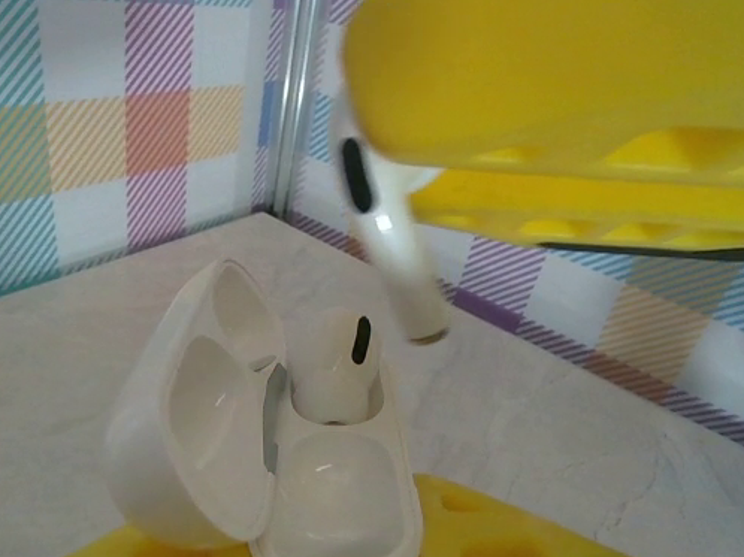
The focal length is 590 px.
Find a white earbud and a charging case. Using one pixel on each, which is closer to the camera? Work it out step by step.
White earbud: at (336, 368), depth ≈ 9.3 cm
Charging case: at (214, 465), depth ≈ 6.8 cm
Depths: 6.8 < 9.3
Closer: charging case
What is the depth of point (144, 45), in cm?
59.5
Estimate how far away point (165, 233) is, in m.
0.724
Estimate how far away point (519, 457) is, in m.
0.480
